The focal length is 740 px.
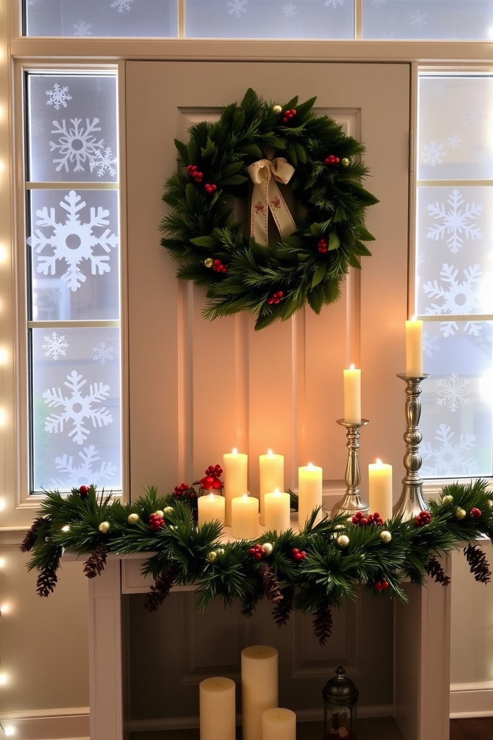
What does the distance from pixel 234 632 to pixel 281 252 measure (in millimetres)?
1251

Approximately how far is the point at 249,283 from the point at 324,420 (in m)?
0.54

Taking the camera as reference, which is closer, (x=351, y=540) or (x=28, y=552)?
(x=351, y=540)

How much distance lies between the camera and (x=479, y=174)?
2.49m

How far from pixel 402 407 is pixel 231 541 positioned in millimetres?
756

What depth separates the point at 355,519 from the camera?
2047mm

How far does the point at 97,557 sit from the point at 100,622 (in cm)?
26

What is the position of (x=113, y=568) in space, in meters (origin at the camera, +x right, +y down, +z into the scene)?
(-0.36, 0.54, 2.02)

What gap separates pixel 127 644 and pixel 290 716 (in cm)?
56

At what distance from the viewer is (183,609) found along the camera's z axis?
2426 millimetres

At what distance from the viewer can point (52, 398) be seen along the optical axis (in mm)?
2436

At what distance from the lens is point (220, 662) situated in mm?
2466

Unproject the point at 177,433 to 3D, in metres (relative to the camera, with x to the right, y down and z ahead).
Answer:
(-0.22, 0.20, 2.37)

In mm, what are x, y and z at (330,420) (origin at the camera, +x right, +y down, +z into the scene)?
(277, 166, 2417)

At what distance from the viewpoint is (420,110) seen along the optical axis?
2.44 meters

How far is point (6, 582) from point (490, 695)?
1.69 metres

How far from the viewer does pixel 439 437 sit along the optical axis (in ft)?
8.36

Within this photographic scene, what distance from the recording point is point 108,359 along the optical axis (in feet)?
8.01

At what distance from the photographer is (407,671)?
7.59ft

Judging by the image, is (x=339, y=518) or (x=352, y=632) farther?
(x=352, y=632)
